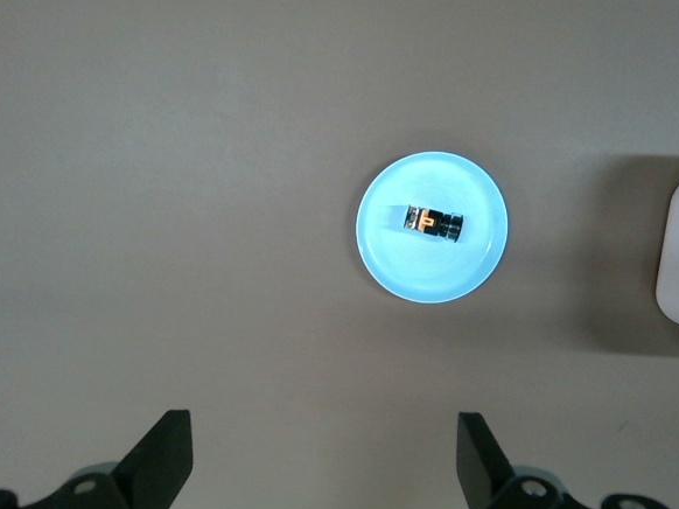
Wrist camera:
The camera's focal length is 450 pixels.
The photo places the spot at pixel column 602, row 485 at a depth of 24 inches.
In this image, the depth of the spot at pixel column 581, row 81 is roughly 21 inches.
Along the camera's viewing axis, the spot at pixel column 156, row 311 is 23 inches out.
